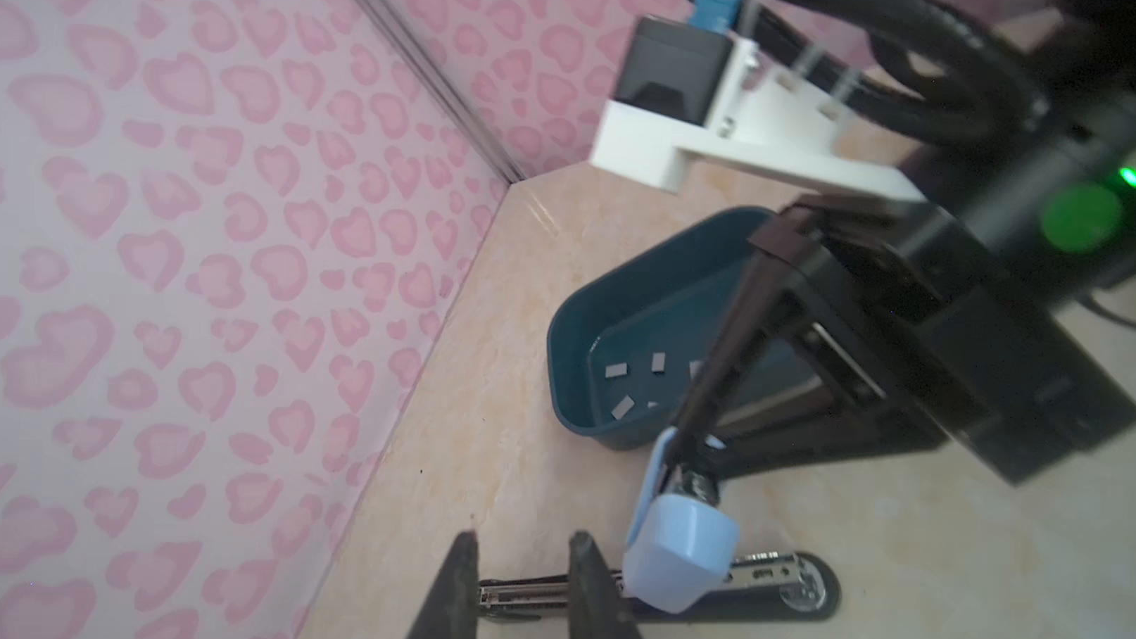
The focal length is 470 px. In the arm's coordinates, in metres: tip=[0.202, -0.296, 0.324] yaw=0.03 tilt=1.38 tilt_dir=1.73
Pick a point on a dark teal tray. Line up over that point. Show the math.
Dark teal tray: at (564, 334)
Spot straight below the gripper: below the image
Gap right in the image ≈ -0.100 m
Gap up in the image ≈ 0.322 m
Image right, in the arm's axes = (cos(yaw), sin(yaw)) = (cos(0.03), sin(0.03)) = (1.000, 0.030)
Image up, in the arm's axes = (-sin(yaw), cos(yaw)) = (-0.030, 1.000)
Move = gap right × image right + gap up × image up = -0.100 × (1.000, 0.030) + 0.322 × (-0.030, 1.000) = (-0.110, 0.319) m
Target = tip + move = (0.202, -0.296) + (-0.110, 0.319) = (0.092, 0.023) m
Distance to move = √((-0.110)² + 0.319²) = 0.337 m
Already lined up (within 0.02 m)? 0.337 ≥ 0.02, so no
